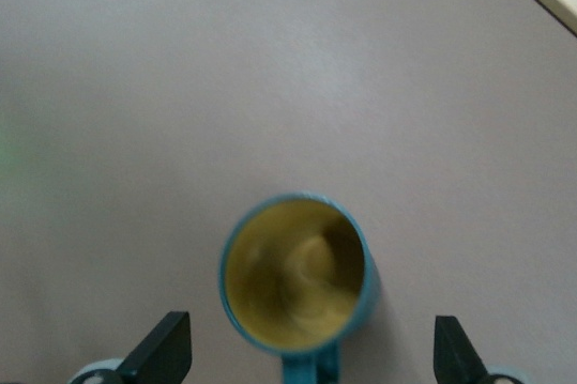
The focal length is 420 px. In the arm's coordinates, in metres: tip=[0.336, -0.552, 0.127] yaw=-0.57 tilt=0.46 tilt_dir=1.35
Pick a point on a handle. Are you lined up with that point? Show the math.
Handle: at (310, 373)
Where the gripper would land: (357, 332)
Error right in the picture ≈ -0.014 m
Error up in the picture ≈ -0.019 m
Picture right, in the arm's axes = (cos(yaw), sin(yaw)) = (cos(-0.57), sin(-0.57)) = (0.842, -0.540)
Picture up, in the arm's axes = (-sin(yaw), cos(yaw)) = (0.540, 0.842)
Move = error right × picture right + error up × picture up = -0.014 × (0.842, -0.540) + (-0.019) × (0.540, 0.842) = (-0.022, -0.008) m
Goal = tip + move = (0.336, -0.552) + (-0.022, -0.008) = (0.314, -0.560) m
Length of the move = √((-0.022)² + (-0.008)²) = 0.023 m
Lined up (within 0.02 m)? 0.023 ≥ 0.02, so no
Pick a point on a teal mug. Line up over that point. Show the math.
Teal mug: at (299, 278)
Where the gripper would land: (357, 332)
Error right in the picture ≈ -0.042 m
Error up in the picture ≈ 0.038 m
Picture right, in the arm's axes = (cos(yaw), sin(yaw)) = (cos(-0.57), sin(-0.57)) = (0.842, -0.540)
Picture up, in the arm's axes = (-sin(yaw), cos(yaw)) = (0.540, 0.842)
Move = error right × picture right + error up × picture up = -0.042 × (0.842, -0.540) + 0.038 × (0.540, 0.842) = (-0.015, 0.055) m
Goal = tip + move = (0.336, -0.552) + (-0.015, 0.055) = (0.321, -0.497) m
Length of the move = √((-0.015)² + 0.055²) = 0.057 m
Lined up to begin with (within 0.02 m)? 0.057 ≥ 0.02, so no
